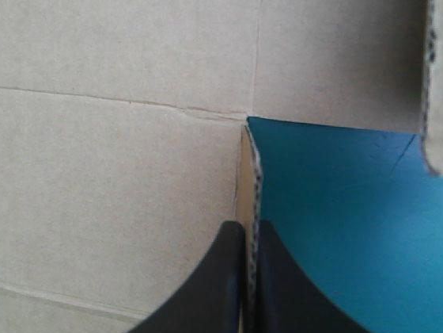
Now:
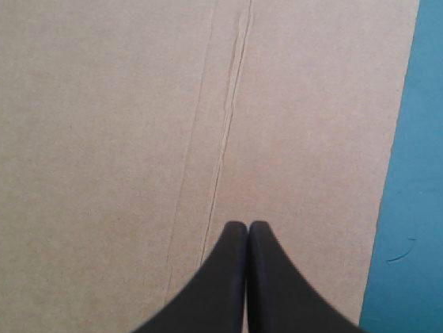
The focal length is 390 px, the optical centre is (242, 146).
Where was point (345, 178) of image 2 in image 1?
out of view
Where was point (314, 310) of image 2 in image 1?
on the gripper
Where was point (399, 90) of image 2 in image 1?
out of view
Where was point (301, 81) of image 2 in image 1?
out of view
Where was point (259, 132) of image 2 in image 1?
out of view
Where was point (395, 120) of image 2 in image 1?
out of view
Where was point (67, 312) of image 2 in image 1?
out of view
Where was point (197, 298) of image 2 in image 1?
on the gripper
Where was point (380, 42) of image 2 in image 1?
out of view
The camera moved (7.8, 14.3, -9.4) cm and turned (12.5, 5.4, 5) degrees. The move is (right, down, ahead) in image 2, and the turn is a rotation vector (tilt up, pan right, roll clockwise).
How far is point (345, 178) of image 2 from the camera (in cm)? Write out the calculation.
In image 1: out of view, so can't triangulate
Estimated depth ~ 23.4 cm
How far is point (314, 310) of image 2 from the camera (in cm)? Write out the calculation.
In image 1: it moves with the camera, so can't triangulate
Estimated depth ~ 7.4 cm
